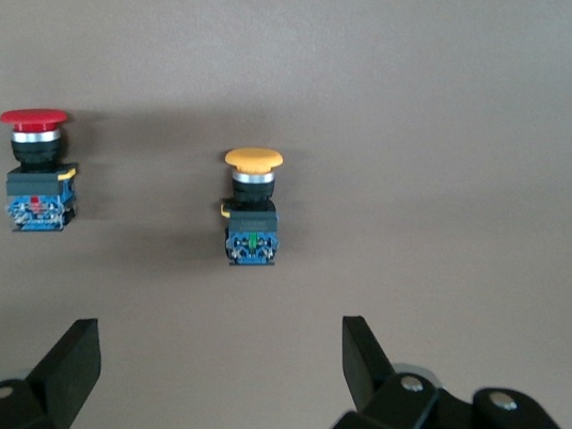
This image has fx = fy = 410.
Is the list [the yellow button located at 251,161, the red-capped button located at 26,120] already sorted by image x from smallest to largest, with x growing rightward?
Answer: No
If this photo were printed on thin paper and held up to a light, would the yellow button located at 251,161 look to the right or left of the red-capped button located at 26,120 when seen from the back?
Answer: Left
